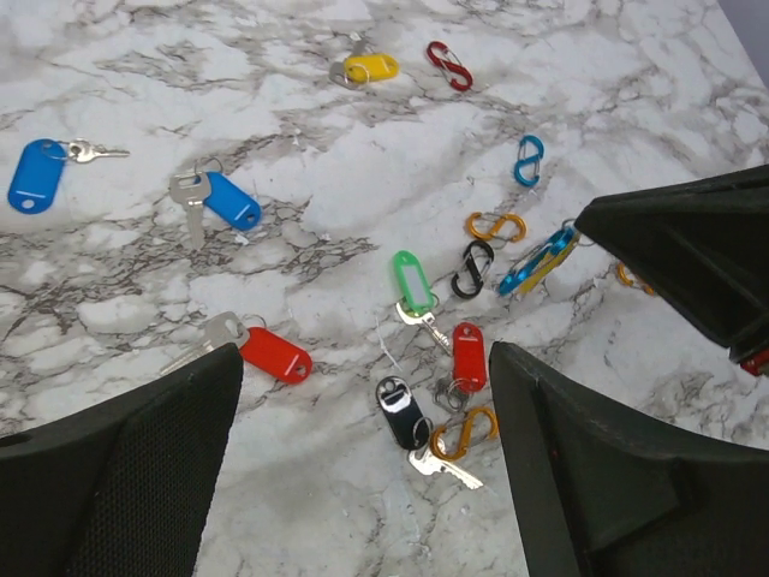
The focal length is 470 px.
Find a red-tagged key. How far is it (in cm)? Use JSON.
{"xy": [270, 354], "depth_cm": 28.0}
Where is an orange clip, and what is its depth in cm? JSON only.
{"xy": [463, 447], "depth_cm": 30.3}
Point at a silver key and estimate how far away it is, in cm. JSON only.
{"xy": [222, 329], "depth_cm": 28.1}
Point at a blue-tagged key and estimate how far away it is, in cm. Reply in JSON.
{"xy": [43, 156], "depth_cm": 27.7}
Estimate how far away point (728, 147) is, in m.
0.50
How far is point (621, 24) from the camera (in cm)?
50.9
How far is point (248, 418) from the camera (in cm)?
27.2
